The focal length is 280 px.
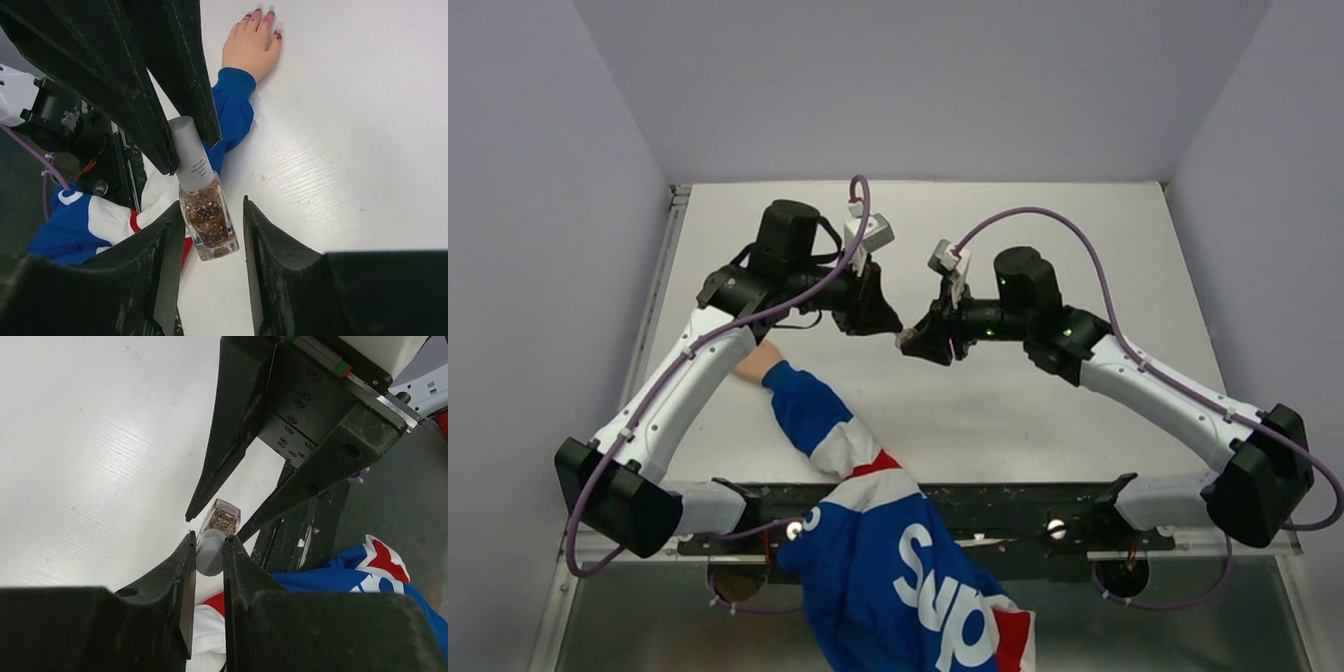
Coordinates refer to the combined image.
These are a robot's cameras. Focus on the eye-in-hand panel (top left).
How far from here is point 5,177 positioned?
53.6 cm

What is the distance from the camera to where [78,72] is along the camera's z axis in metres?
0.106

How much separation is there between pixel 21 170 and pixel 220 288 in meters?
0.455

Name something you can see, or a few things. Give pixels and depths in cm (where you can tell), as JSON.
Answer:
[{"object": "cap", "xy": [188, 150], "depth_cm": 11.0}, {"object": "polish bottle", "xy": [206, 216], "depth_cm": 12.2}, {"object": "white table", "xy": [350, 105], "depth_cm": 37.8}, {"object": "nails", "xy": [259, 7]}]

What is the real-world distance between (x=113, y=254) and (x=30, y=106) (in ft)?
1.176

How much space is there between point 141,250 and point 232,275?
0.291 metres

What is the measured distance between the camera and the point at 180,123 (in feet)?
0.355

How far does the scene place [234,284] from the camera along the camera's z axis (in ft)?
1.134

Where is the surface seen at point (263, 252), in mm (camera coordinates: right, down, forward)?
(11, 24, 81)

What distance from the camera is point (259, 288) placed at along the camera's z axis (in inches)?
3.37

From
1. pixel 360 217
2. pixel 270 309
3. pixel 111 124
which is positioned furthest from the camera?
pixel 111 124

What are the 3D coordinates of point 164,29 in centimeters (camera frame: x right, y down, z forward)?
(-2.0, -4.6, 9.0)

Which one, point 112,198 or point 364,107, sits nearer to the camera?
point 364,107

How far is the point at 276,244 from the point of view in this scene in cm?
8.7

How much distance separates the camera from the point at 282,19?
46.2 centimetres

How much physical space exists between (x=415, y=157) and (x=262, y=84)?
23.3 cm

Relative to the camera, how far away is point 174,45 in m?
0.090

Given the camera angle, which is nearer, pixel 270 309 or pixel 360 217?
pixel 270 309
